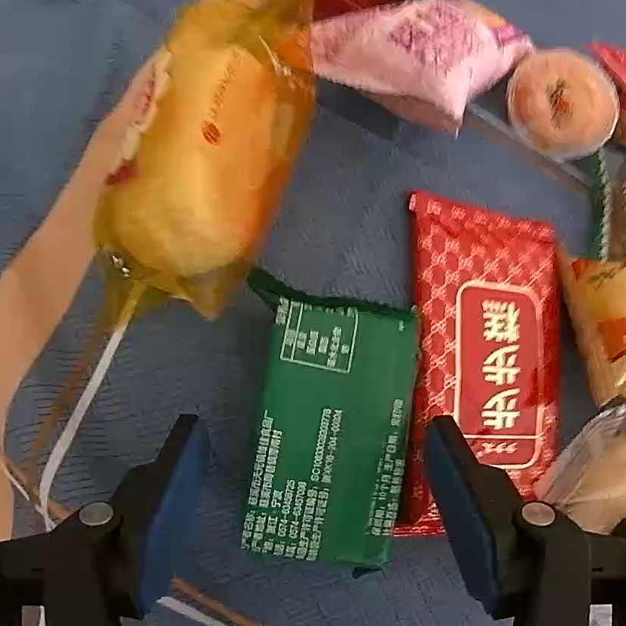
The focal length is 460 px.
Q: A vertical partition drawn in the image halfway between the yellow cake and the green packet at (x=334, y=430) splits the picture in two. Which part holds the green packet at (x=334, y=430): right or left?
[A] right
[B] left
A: A
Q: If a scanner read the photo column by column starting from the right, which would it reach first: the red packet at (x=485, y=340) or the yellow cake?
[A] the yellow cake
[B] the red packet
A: B
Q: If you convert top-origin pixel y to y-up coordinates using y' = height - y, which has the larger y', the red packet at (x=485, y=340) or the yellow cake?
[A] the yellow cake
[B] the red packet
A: A
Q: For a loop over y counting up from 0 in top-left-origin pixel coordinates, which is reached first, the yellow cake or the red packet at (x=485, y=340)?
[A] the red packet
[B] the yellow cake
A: B
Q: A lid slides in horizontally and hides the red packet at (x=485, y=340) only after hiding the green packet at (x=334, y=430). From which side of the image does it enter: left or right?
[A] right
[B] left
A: B
